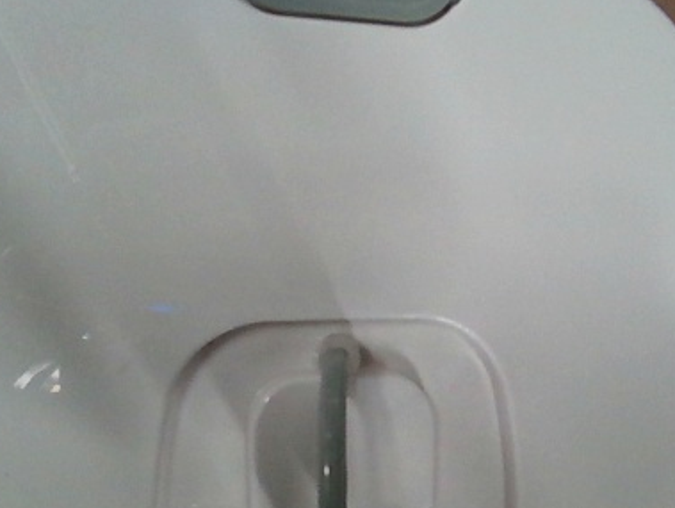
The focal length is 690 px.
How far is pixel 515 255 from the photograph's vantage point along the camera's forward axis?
0.188 metres

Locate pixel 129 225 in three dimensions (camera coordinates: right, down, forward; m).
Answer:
(-0.051, -0.007, 0.174)

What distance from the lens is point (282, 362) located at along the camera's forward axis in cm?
18.0

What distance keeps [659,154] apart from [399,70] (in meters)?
0.075

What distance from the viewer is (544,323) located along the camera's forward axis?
188 mm

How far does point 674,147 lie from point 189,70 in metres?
0.129

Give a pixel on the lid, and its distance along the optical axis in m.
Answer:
(36,180), 0.170 m

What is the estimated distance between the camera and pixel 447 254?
18.7cm

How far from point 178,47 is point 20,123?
0.136 feet

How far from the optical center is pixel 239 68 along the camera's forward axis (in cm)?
17.8

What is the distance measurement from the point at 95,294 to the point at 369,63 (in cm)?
9.0

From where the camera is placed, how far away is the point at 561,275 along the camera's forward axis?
188mm

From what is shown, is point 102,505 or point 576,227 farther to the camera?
point 576,227

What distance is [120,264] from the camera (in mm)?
173

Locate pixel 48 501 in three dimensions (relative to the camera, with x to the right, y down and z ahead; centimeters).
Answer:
(-7.0, 6.0, 16.5)

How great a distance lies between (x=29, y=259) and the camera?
0.169 metres
